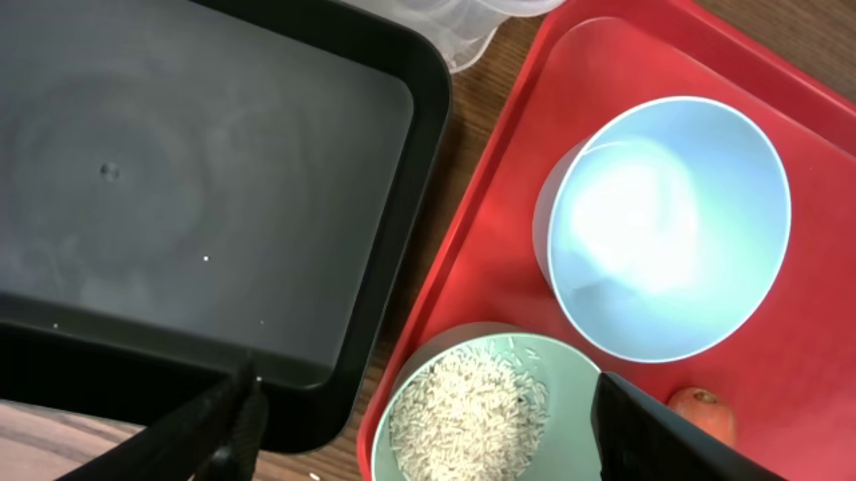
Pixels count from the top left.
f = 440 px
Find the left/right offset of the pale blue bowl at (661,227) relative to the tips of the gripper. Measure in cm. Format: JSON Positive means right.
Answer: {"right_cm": 13.0}
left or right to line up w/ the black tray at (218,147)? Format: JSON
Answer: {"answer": "left"}
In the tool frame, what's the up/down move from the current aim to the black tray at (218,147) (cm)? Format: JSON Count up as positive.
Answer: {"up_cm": 2.3}
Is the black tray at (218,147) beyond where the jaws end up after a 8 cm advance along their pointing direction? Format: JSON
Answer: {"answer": true}
